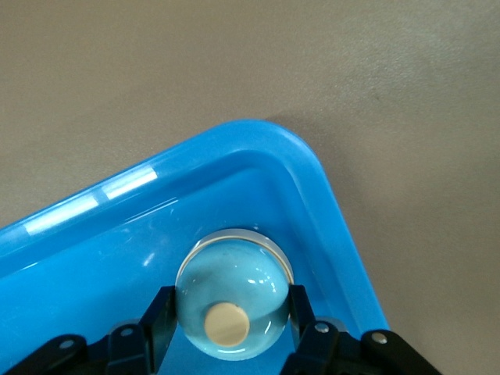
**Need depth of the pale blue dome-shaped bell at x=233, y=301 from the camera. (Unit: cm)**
Close to 13.4 cm.

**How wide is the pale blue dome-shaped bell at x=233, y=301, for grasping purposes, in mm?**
Something like 53 mm.

